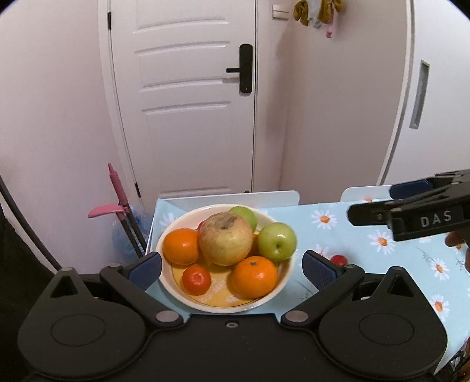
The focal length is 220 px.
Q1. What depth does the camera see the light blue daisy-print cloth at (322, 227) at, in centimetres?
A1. 38.3

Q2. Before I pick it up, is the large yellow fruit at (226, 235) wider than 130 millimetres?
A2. No

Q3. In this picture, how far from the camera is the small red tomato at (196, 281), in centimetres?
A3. 26.2

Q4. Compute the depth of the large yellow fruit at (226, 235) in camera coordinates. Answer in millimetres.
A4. 262

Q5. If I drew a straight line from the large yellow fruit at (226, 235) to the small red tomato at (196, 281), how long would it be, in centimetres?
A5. 7.1

